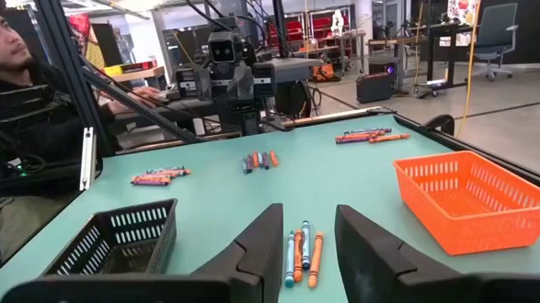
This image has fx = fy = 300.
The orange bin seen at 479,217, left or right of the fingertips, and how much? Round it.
right: 18 centimetres
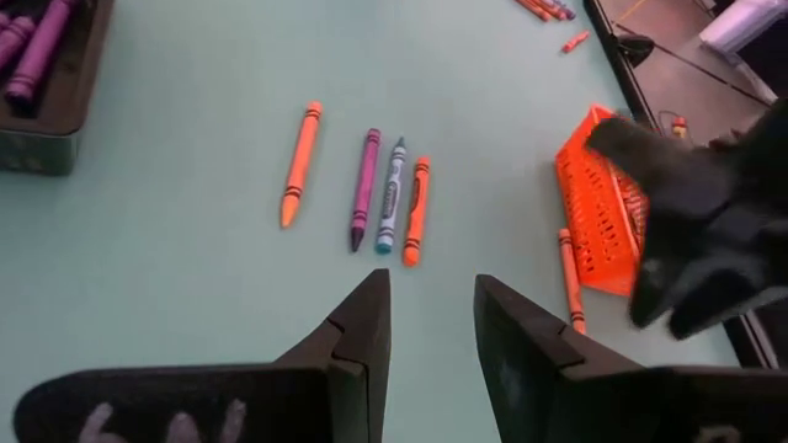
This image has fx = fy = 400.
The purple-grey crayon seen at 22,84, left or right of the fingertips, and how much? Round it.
left: 18 centimetres
